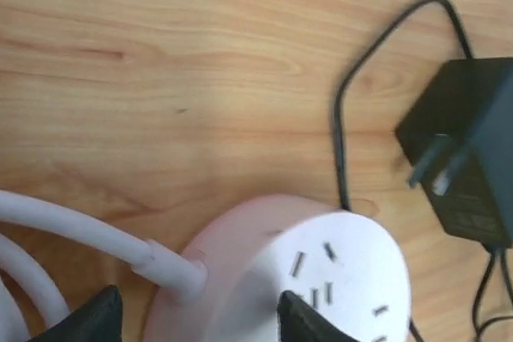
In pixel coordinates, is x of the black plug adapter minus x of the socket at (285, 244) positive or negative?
positive
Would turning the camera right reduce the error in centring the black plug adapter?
yes
